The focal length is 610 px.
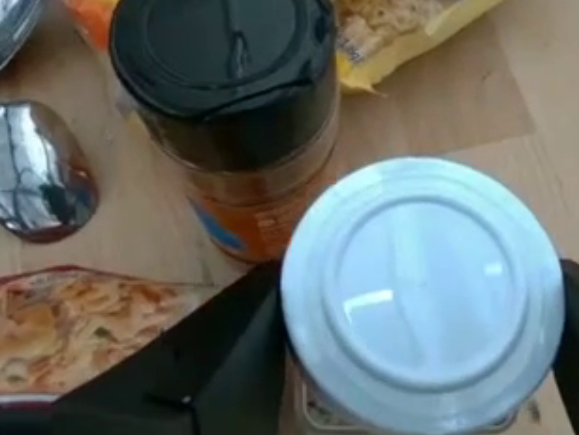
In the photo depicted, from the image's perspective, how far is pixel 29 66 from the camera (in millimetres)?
240

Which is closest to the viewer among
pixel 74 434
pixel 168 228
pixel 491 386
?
pixel 74 434

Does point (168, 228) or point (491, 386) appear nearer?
point (491, 386)

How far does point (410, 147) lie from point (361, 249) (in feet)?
0.425

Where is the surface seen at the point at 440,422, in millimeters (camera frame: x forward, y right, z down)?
(87, 22, 29)

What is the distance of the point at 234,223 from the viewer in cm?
15.6

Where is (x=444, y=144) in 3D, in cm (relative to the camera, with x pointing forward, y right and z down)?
(21.6, 5.7, -2.7)

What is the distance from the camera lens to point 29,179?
212mm

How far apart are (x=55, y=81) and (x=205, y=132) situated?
0.146 metres

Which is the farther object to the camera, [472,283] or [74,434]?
[472,283]

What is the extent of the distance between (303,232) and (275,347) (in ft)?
0.060

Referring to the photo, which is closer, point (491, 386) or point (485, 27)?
point (491, 386)

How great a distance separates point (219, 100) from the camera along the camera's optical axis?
11.1cm

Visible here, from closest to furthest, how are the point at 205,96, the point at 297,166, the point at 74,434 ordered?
the point at 74,434
the point at 205,96
the point at 297,166

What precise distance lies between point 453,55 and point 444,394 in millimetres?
173

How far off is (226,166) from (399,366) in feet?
0.188

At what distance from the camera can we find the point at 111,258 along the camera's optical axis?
0.210 meters

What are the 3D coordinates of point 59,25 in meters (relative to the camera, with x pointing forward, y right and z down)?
(0.246, -0.090, -0.076)

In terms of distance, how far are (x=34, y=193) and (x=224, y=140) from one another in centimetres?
11.8

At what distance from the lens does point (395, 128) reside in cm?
22.0

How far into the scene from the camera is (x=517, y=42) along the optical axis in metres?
0.230

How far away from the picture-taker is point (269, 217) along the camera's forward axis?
15.2cm

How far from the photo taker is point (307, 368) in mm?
93
